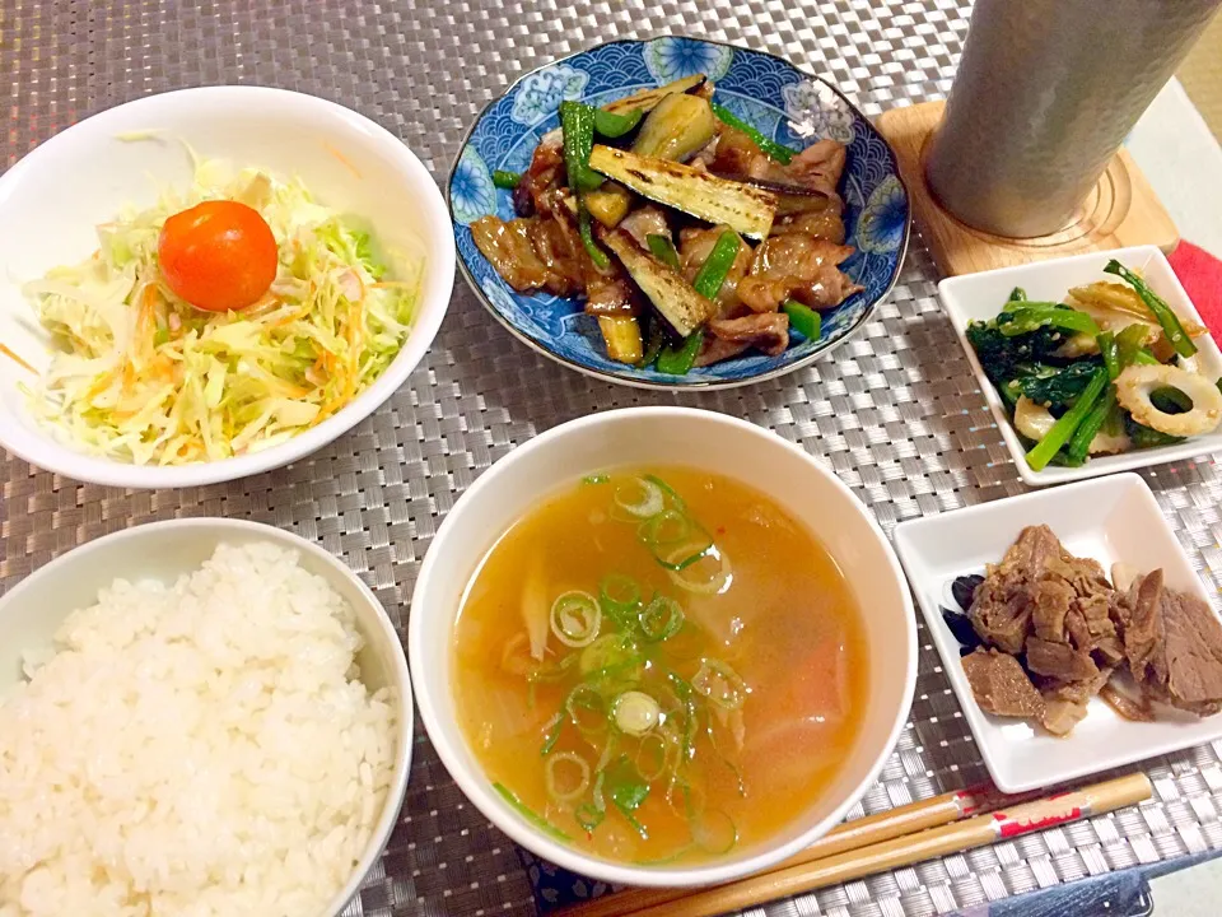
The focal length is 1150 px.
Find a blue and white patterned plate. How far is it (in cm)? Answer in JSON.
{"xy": [751, 102], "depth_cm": 41.5}
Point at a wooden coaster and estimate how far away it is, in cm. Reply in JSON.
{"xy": [984, 250], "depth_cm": 39.5}
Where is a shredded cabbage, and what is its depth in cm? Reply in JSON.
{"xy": [218, 359], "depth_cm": 34.3}
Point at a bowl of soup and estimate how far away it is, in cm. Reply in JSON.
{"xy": [661, 645], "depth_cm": 29.4}
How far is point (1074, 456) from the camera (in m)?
0.349
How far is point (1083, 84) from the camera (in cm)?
34.6
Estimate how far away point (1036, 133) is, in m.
0.367
